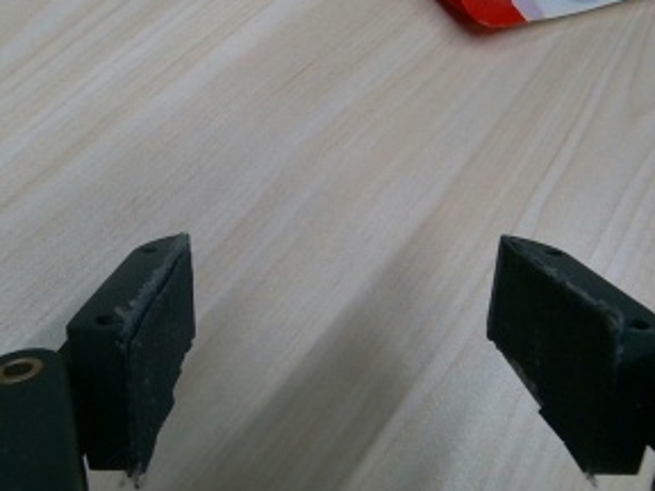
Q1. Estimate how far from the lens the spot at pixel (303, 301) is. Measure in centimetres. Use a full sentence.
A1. The spot at pixel (303, 301) is at a depth of 12.8 cm.

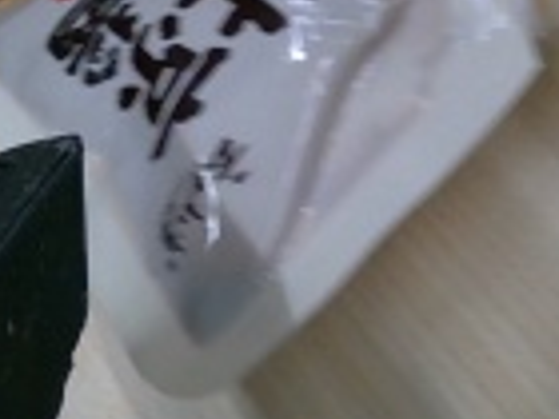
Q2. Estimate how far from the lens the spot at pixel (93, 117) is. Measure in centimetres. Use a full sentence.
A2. The spot at pixel (93, 117) is at a depth of 13.0 cm.

